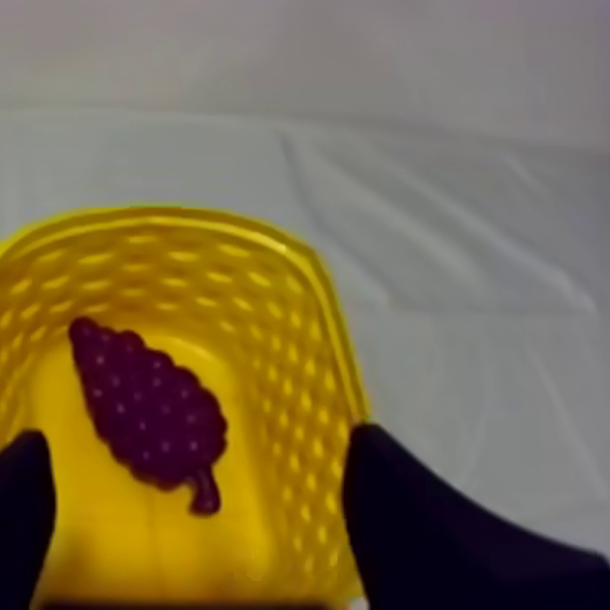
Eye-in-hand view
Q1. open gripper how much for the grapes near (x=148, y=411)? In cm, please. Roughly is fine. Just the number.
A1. 6

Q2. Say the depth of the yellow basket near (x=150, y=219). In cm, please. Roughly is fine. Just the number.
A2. 33

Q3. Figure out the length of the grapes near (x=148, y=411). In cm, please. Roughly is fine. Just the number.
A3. 12

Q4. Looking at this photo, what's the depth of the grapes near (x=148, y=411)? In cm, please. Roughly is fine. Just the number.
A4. 33

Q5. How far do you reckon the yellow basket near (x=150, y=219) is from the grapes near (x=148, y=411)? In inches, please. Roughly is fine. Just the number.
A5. 4

